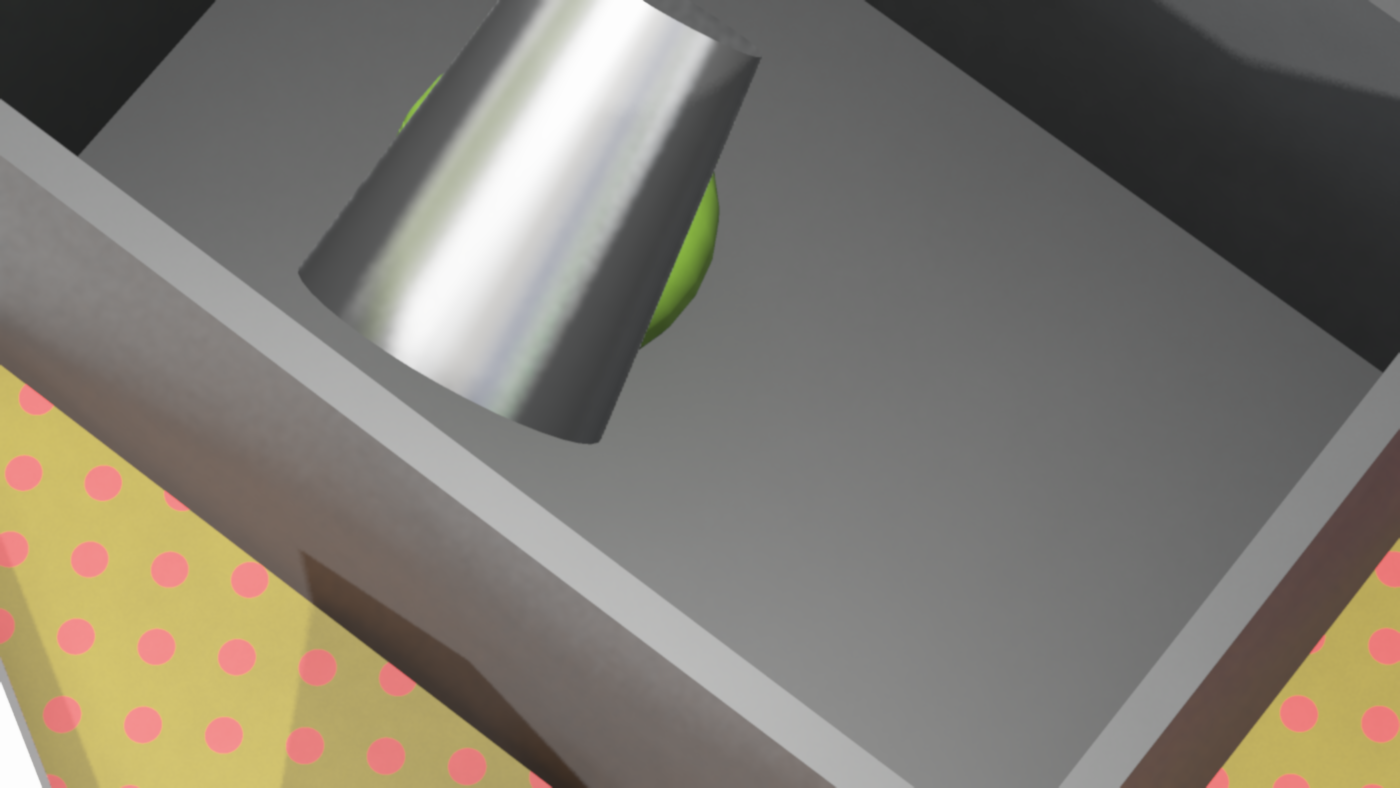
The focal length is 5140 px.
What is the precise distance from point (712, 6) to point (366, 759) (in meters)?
0.195

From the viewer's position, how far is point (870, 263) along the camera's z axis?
1.170 meters

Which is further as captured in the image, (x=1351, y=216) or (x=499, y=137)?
(x=1351, y=216)

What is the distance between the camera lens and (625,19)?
103.1cm

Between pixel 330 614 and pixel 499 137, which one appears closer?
pixel 499 137

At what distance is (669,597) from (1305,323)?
0.158 metres

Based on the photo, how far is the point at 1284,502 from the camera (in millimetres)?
977

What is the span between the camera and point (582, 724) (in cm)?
106.0

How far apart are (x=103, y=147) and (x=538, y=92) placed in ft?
0.585

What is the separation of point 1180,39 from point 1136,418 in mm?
107

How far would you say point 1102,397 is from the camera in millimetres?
1160

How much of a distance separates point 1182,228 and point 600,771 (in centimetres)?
19.7

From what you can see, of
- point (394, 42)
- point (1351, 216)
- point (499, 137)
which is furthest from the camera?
point (394, 42)

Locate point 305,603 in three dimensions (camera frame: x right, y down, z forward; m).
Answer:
(-0.088, 0.047, 1.146)

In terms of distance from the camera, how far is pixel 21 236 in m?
1.043

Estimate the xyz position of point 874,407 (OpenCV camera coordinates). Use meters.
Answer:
(0.039, 0.003, 1.159)

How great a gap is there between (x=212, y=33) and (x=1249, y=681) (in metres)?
0.298

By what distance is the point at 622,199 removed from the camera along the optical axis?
1.037 metres

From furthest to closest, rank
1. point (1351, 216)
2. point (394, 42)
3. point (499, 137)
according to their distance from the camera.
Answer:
point (394, 42) > point (1351, 216) > point (499, 137)

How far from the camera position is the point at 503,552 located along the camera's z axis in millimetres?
985

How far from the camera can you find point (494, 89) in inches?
40.86

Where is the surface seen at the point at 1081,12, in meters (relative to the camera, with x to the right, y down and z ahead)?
(0.082, -0.082, 1.112)
